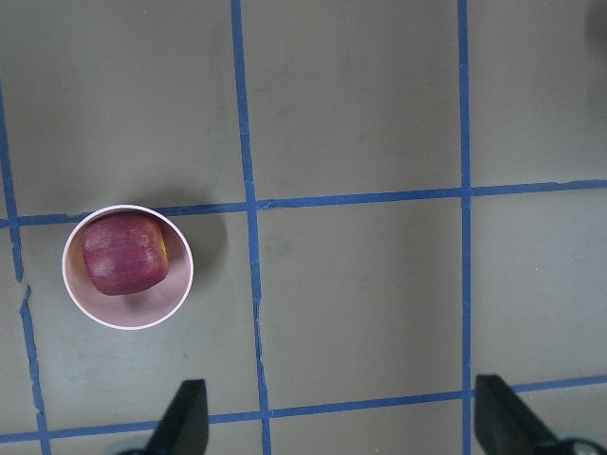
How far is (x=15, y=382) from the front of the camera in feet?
1.552

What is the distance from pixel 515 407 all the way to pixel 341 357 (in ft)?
1.271

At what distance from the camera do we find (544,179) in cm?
49.1

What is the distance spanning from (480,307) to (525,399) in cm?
13.2

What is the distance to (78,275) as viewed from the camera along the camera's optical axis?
42.4cm

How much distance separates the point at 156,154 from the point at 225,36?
0.454 ft

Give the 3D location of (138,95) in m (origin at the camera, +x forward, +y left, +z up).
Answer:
(0.445, 0.168, 0.136)

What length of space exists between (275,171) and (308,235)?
78 mm

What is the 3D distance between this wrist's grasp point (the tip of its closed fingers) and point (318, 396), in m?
0.366

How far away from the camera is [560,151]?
488mm

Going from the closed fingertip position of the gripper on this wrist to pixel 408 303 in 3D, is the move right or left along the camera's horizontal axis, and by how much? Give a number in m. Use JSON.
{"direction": "right", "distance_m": 0.104}

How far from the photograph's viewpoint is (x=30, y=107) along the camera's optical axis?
1.438ft

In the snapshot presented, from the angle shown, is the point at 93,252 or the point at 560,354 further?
the point at 560,354

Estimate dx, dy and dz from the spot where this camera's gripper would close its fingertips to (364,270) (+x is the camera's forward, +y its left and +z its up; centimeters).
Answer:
(32.5, -5.4, 1.2)

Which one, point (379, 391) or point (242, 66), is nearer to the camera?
point (242, 66)

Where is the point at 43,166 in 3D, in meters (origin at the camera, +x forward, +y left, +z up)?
(0.447, 0.267, 0.064)

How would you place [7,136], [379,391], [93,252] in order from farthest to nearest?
[379,391], [7,136], [93,252]

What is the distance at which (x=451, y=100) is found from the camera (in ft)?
1.545

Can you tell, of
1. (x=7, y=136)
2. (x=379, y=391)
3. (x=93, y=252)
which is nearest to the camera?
(x=93, y=252)

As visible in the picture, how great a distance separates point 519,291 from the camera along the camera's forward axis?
50.5 centimetres

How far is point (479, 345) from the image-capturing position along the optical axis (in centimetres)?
50.9

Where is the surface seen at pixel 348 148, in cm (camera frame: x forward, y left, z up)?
(46.9, -4.7, 8.6)

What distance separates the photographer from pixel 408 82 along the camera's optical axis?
465mm

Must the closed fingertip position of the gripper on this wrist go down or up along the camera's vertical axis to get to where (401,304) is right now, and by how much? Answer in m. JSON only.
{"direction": "down", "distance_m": 0.027}

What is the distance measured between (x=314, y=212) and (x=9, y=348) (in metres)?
0.358

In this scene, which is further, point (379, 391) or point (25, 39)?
point (379, 391)

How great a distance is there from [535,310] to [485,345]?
71 mm
